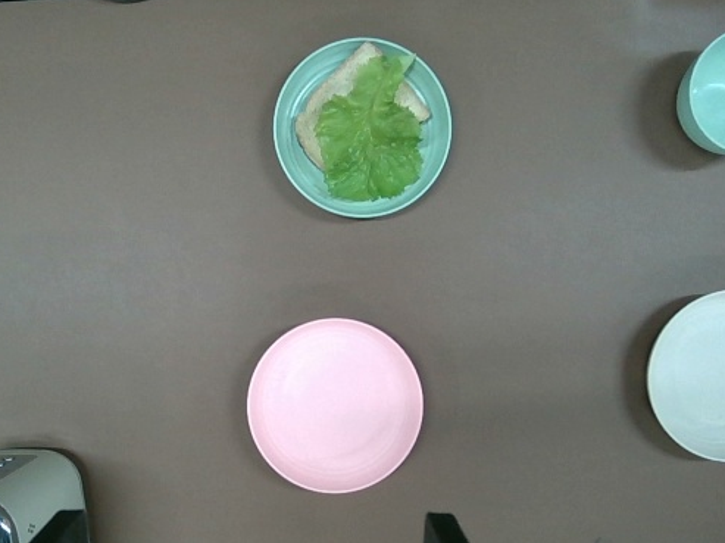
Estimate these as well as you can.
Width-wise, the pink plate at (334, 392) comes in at 0.199 m.
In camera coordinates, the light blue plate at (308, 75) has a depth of 0.638 m.
